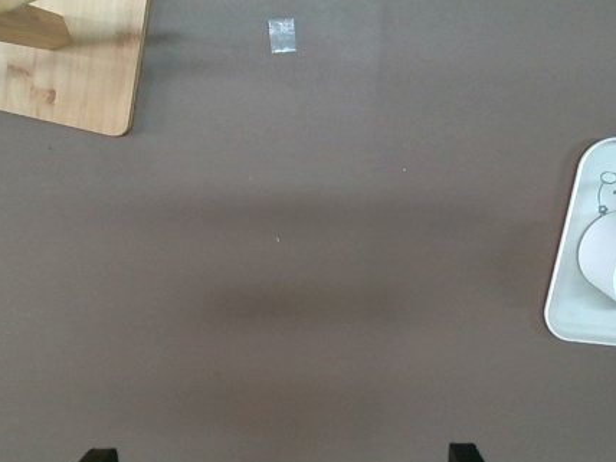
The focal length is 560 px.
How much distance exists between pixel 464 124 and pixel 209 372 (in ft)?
1.228

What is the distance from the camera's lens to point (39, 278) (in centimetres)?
58.5

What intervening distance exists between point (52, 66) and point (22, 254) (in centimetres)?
19.2

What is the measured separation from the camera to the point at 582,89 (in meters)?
0.542

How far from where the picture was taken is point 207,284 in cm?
58.6

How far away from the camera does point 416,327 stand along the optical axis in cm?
59.8

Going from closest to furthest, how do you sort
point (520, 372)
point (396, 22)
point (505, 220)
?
1. point (396, 22)
2. point (505, 220)
3. point (520, 372)

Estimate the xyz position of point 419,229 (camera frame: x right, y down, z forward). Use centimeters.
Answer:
(11.5, -0.1, 57.3)

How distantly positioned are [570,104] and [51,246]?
1.783ft

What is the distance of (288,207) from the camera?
569 mm

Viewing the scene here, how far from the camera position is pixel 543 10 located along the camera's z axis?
0.526 metres

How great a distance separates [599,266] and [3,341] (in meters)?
0.621

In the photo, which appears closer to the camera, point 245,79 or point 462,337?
point 245,79

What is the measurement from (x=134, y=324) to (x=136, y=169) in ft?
0.545

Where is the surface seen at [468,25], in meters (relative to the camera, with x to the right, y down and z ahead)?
(0.152, -0.195, 0.529)

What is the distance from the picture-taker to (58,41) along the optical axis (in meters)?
0.508

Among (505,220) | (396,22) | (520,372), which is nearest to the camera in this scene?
(396,22)

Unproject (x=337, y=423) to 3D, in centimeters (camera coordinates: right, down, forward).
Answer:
(3.4, 21.9, 62.5)

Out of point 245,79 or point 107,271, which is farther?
point 107,271

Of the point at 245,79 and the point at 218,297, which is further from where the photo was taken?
the point at 218,297

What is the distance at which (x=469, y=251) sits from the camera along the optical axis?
57.9 centimetres

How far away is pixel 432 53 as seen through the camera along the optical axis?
535 mm

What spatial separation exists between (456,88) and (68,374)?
50.8 cm
